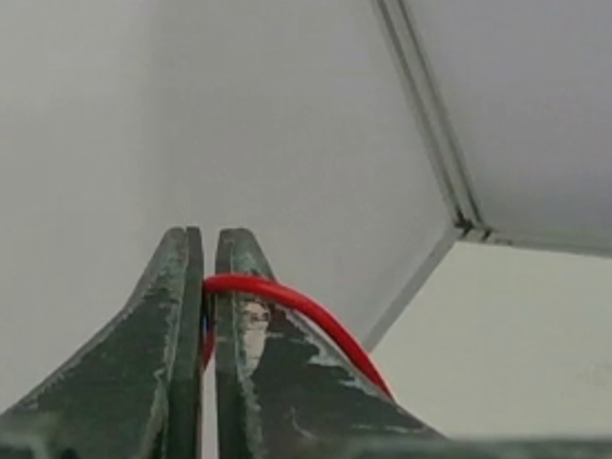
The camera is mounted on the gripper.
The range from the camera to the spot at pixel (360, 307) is 111.0 cm.
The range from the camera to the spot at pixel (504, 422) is 93.2 cm.
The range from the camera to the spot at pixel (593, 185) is 111.3 cm.
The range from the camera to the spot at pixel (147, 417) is 7.9 cm.
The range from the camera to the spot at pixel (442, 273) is 114.6 cm.
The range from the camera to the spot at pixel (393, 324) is 110.4 cm.
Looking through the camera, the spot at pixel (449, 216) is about 123.4 cm away.
